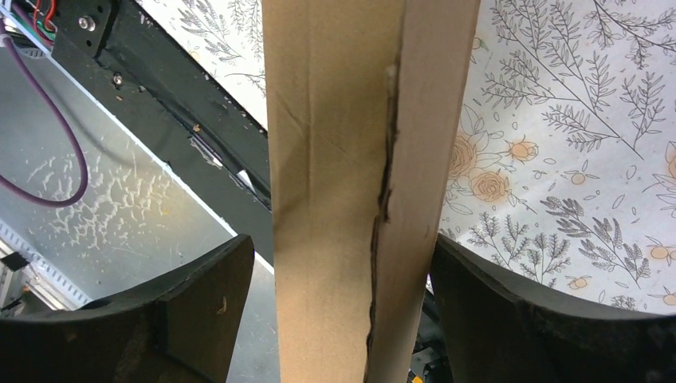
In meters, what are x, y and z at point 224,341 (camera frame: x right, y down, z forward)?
(-0.038, 0.048, 0.111)

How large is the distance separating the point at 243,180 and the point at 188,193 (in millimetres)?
80

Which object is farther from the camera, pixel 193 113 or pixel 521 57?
pixel 193 113

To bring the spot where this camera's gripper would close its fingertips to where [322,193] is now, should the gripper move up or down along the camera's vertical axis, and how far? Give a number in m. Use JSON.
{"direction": "up", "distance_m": 0.019}

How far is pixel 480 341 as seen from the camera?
9.1 cm

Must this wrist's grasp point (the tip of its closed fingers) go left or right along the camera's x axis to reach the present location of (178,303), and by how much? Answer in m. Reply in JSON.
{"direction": "left", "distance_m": 0.038}

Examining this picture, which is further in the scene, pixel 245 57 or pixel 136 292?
pixel 245 57

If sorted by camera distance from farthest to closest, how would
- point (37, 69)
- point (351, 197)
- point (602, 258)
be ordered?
point (37, 69) → point (602, 258) → point (351, 197)

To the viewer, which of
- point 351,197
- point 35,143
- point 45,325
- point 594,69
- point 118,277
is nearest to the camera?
point 45,325

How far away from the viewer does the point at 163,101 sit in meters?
0.353

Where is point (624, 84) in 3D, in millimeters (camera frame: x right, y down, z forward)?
(194, -76, 233)

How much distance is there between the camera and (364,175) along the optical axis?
10.2 centimetres

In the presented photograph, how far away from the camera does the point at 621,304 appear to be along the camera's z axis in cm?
29.7

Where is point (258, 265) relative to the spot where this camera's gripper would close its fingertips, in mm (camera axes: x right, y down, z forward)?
(-97, 64, 258)

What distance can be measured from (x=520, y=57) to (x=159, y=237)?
0.440 metres

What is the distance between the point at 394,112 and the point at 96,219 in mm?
514

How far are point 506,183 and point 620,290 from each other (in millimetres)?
138

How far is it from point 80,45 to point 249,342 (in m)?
0.405

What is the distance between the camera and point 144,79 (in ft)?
1.145

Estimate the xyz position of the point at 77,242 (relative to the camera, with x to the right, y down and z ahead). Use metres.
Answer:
(-0.390, 0.069, 0.504)

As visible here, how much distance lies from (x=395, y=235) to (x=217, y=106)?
0.946ft

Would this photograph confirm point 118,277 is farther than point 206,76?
Yes

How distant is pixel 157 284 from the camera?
0.089 meters

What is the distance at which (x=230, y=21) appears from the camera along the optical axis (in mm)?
299

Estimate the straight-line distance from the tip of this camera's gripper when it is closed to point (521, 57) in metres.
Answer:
0.199

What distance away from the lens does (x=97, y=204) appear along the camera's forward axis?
0.454 meters

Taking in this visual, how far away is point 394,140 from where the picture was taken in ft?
0.314
